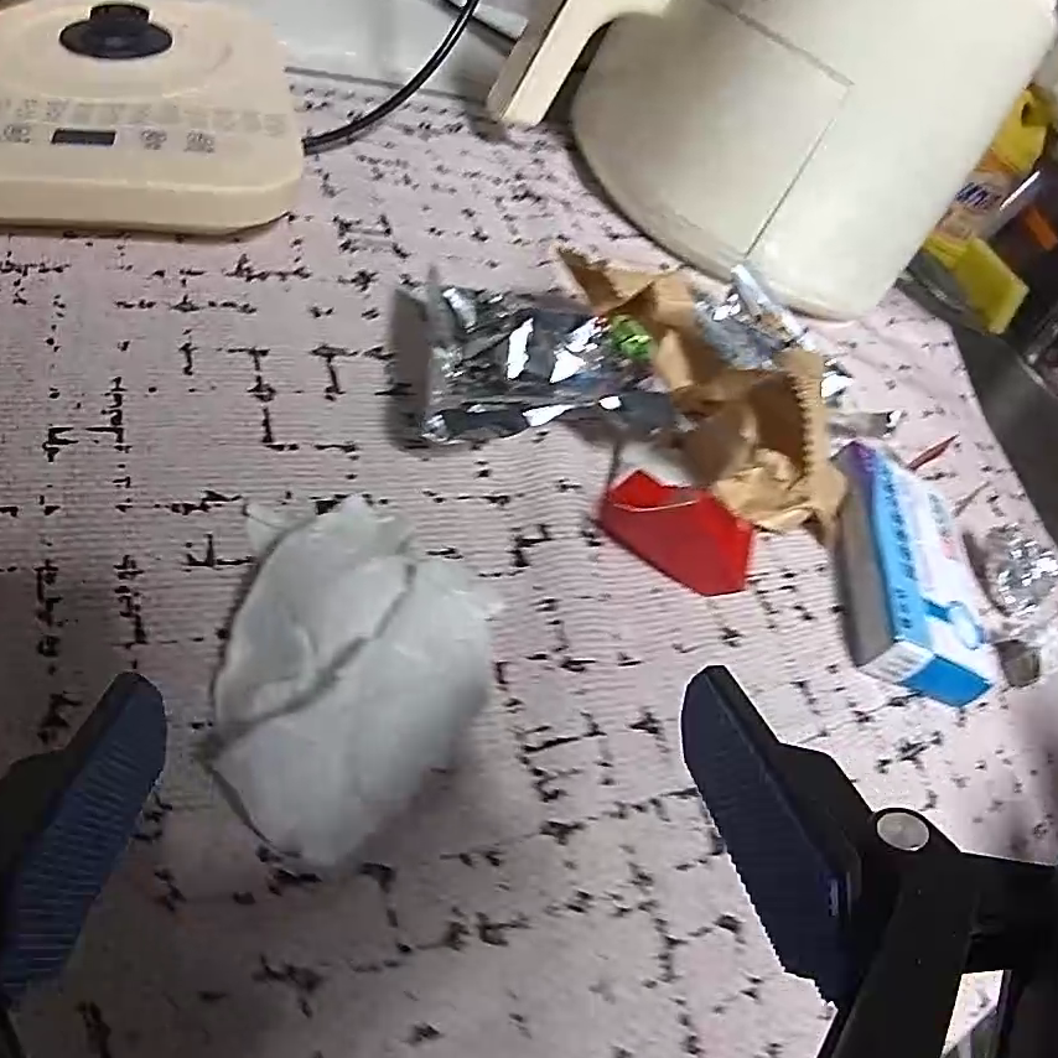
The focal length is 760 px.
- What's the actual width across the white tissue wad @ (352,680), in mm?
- 64 mm
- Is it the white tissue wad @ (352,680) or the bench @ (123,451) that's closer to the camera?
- The white tissue wad
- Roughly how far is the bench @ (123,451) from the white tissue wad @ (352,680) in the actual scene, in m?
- 0.090 m
